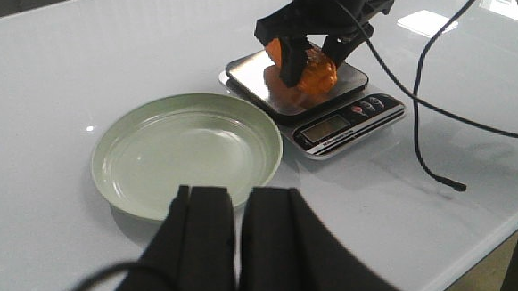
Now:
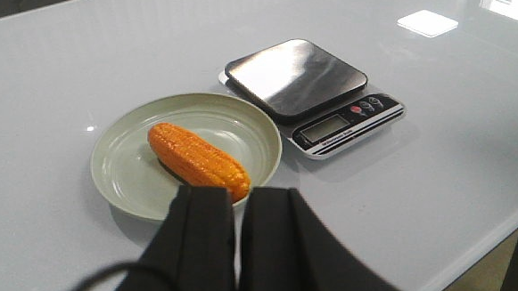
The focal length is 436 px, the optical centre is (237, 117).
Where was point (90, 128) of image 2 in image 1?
[90, 128]
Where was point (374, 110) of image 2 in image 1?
[375, 110]
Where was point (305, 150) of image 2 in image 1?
[306, 151]
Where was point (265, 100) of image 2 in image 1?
[265, 99]
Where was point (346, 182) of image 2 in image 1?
[346, 183]
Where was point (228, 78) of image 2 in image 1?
[229, 78]
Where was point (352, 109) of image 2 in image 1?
[353, 109]
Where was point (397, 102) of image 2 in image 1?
[397, 102]
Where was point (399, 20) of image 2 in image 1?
[399, 20]
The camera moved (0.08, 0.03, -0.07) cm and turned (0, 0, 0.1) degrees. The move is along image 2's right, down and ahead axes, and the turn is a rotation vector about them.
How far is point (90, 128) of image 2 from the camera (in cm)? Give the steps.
Match in image 1: (90, 128)
Lens distortion: small
With the camera's turn undone = (90, 128) rotated by (0, 0, -0.1) degrees = (90, 128)
Parallax in x = 90 - 90 = 0 px, too small to triangulate
Depth by eye ≈ 53.6 cm
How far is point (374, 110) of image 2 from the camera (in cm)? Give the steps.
Match in image 1: (375, 110)
Lens distortion: small
With the camera's turn undone = (375, 110) rotated by (0, 0, -0.1) degrees = (375, 110)
Parallax in x = 375 - 374 = 1 px, too small to triangulate
Depth by eye ≈ 50.0 cm
